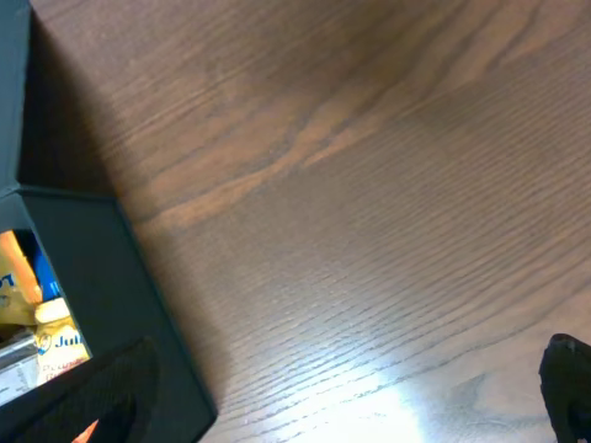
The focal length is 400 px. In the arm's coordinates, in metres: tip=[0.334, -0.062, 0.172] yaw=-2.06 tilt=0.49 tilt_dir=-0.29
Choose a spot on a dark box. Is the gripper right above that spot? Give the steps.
Dark box: at (75, 222)
Going straight down, the gripper lands at: (373, 283)
Error right in the picture ≈ -0.185 m
Error up in the picture ≈ 0.040 m
Picture right, in the arm's axes = (cos(yaw), sin(yaw)) = (cos(-2.06), sin(-2.06)) = (-0.470, -0.883)
Picture up, in the arm's axes = (-sin(yaw), cos(yaw)) = (0.883, -0.470)
Move = error right · picture right + error up · picture up = -0.185 · (-0.470, -0.883) + 0.040 · (0.883, -0.470) = (0.122, 0.145) m
Target = tip + move = (0.334, -0.062) + (0.122, 0.145) = (0.456, 0.083) m
Distance to move = √(0.122² + 0.145²) = 0.189 m
Lined up (within 0.02 m)? 0.189 ≥ 0.02, so no
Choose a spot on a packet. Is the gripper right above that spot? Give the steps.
Packet: at (5, 293)
Going straight down, the gripper lands at: (373, 283)
Error right in the picture ≈ -0.233 m
Error up in the picture ≈ -0.006 m
Picture right, in the arm's axes = (cos(yaw), sin(yaw)) = (cos(-2.06), sin(-2.06)) = (-0.470, -0.883)
Picture up, in the arm's axes = (-sin(yaw), cos(yaw)) = (0.883, -0.470)
Move = error right · picture right + error up · picture up = -0.233 · (-0.470, -0.883) + (-0.006) · (0.883, -0.470) = (0.104, 0.209) m
Target = tip + move = (0.334, -0.062) + (0.104, 0.209) = (0.438, 0.147) m
Distance to move = √(0.104² + 0.209²) = 0.233 m
Lined up (within 0.02 m)? 0.233 ≥ 0.02, so no
